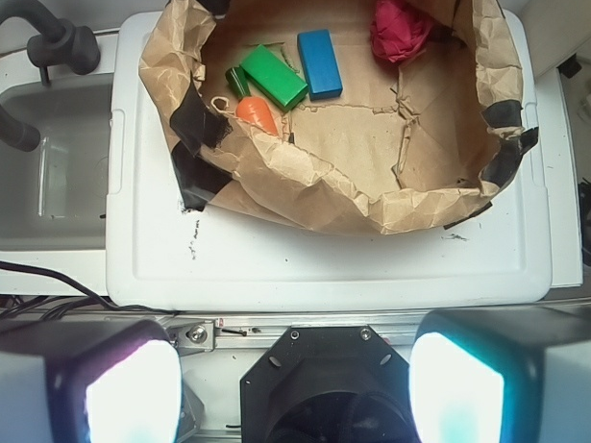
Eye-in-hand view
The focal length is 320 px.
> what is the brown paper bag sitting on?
a white plastic surface
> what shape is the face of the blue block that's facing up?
rectangle
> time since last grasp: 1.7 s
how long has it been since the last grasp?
it's been 1.7 seconds since the last grasp.
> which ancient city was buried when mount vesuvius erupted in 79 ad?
pompeii was buried by the eruption, along with nearby herculaneum.
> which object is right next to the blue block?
the green block is right next to the blue block.
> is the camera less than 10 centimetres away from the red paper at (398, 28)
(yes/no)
No
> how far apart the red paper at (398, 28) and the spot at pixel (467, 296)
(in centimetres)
23.6
